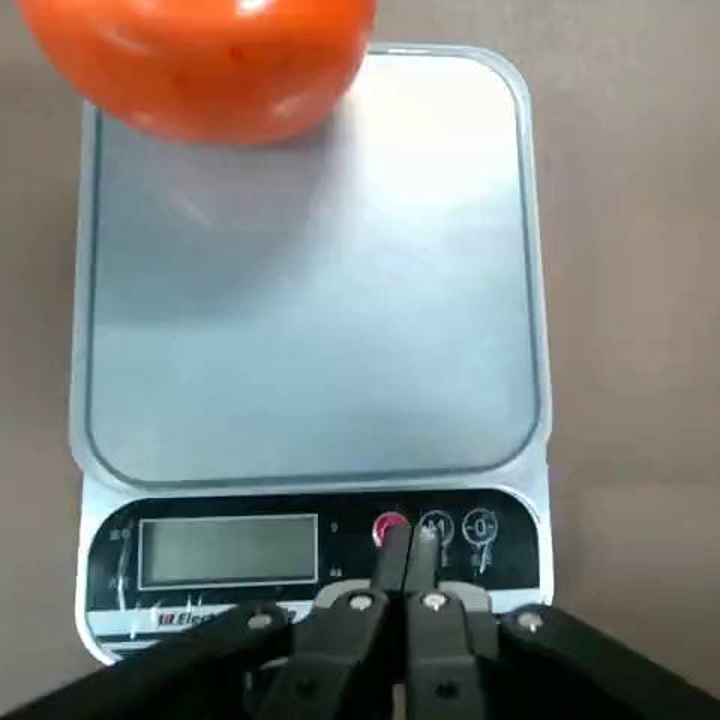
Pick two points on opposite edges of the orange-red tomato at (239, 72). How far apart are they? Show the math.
True span ≈ 7.0 cm
Edge pixels: (60, 72), (357, 72)
Apparent span = 357 − 60 = 297 px
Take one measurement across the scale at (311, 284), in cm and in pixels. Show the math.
True span ≈ 14.2 cm
Edge pixels: (72, 366), (546, 331)
Apparent span = √((546 − 72)² + (366 − 331)²) = 475 px
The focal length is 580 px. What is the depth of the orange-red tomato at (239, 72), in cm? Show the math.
Distance from the camera = focal length × true span ÷ apparent span = 580 × 7.0 ÷ 297 = 13.7 cm
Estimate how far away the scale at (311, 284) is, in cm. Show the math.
Distance from the camera = focal length × true span ÷ apparent span = 580 × 14.2 ÷ 475 = 17.3 cm
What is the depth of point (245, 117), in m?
0.144
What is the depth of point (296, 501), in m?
0.184
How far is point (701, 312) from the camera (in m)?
0.233
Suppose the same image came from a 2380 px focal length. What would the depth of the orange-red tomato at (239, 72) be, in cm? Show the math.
Distance from the camera = focal length × true span ÷ apparent span = 2380 × 7.0 ÷ 297 = 56.1 cm
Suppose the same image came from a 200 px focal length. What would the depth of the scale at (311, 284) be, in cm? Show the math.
Distance from the camera = focal length × true span ÷ apparent span = 200 × 14.2 ÷ 475 = 6.0 cm
